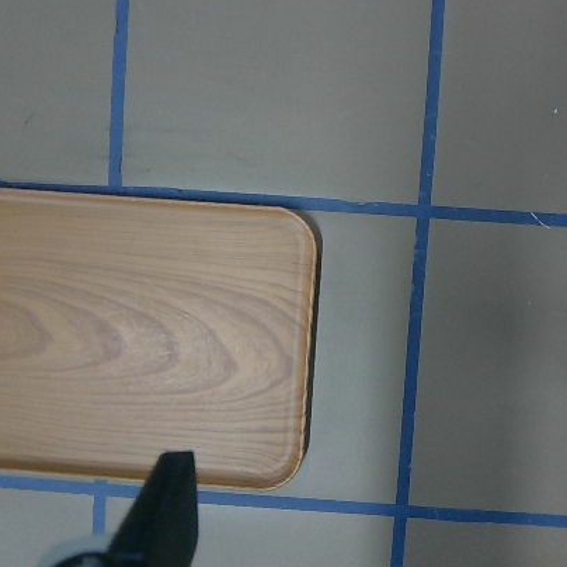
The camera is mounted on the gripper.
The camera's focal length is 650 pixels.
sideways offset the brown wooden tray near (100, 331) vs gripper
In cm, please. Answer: 20 centimeters left to line up with the brown wooden tray near (100, 331).
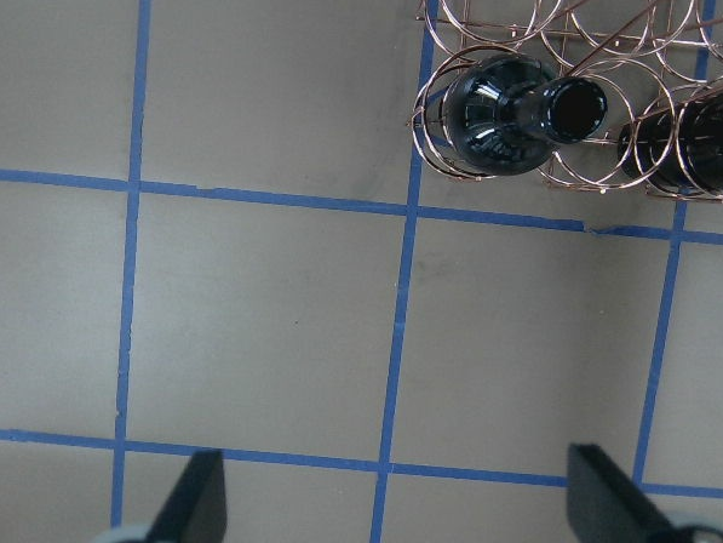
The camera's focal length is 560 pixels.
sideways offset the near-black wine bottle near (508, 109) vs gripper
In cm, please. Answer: 7 centimeters right to line up with the near-black wine bottle near (508, 109).
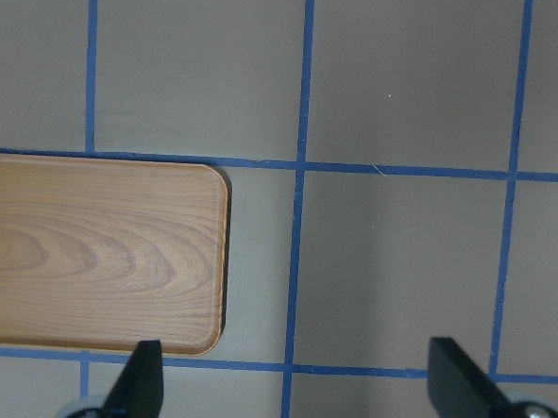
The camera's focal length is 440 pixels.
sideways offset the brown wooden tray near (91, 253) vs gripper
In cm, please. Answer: 21 centimeters left to line up with the brown wooden tray near (91, 253).
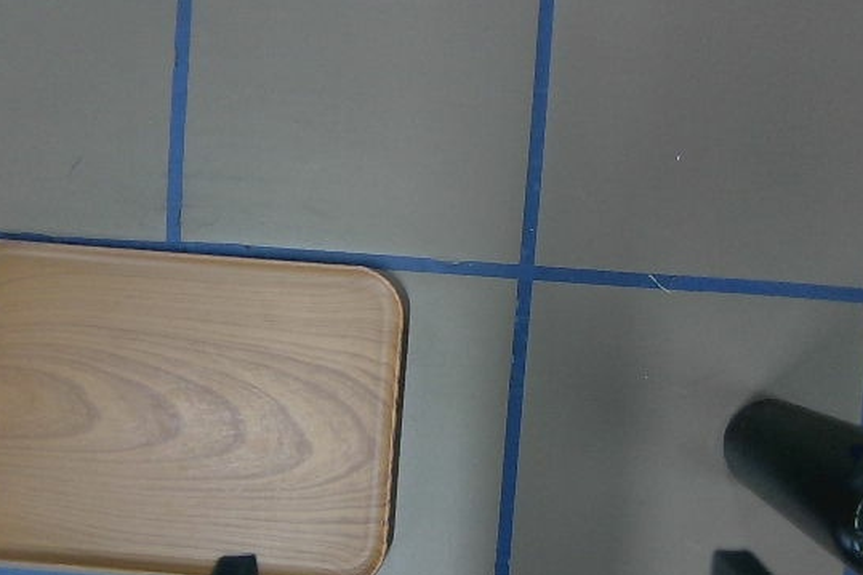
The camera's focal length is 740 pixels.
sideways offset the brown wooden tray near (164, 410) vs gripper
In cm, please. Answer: 19 centimeters left to line up with the brown wooden tray near (164, 410).
